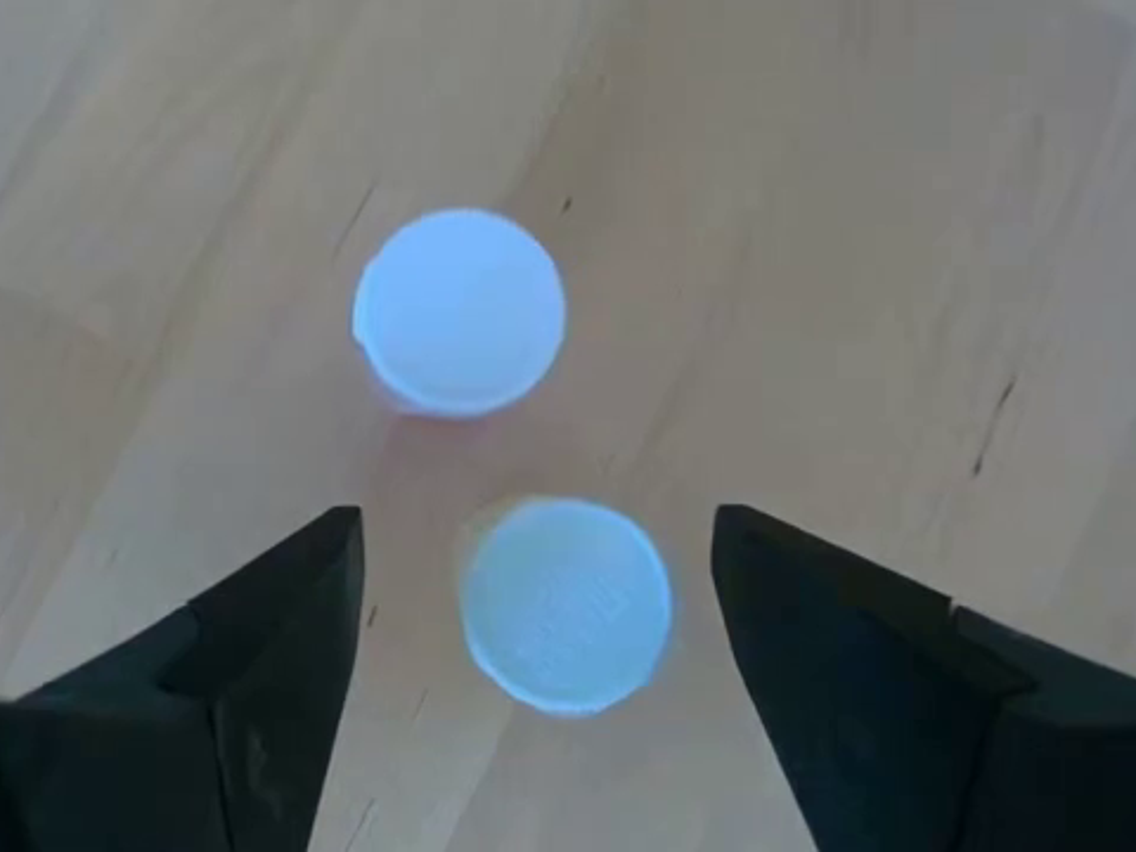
The span of the yellowish bottle at x=566, y=602 from edge to edge is 2.5 centimetres.
distance from the yellowish bottle at x=566, y=602 to the pink bottle at x=460, y=313 is roughly 3.8 centimetres
